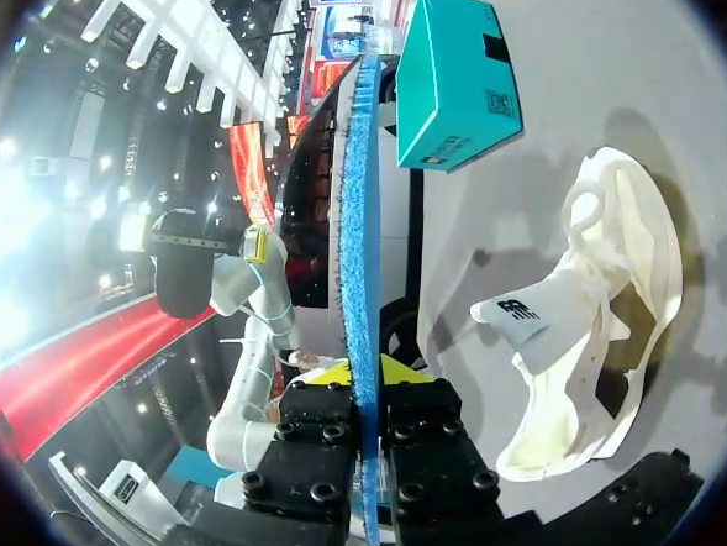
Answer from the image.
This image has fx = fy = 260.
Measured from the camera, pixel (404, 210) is 262 cm away.
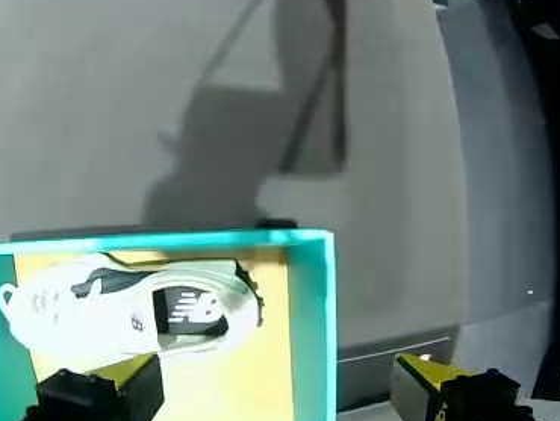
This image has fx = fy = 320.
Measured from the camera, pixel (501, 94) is 143 cm away.
